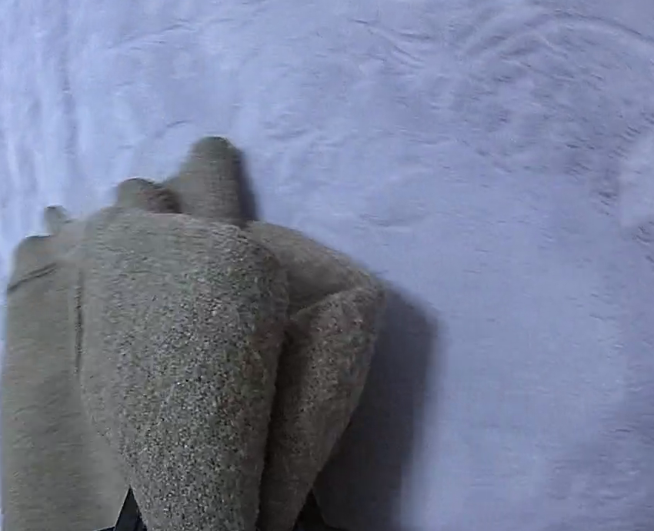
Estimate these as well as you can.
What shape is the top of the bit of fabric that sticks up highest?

Rounded, like a fingertip

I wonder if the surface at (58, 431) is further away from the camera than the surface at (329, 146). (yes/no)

Yes

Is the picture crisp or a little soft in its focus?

A little soft

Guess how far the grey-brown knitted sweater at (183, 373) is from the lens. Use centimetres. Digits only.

8.6

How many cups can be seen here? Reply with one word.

Zero

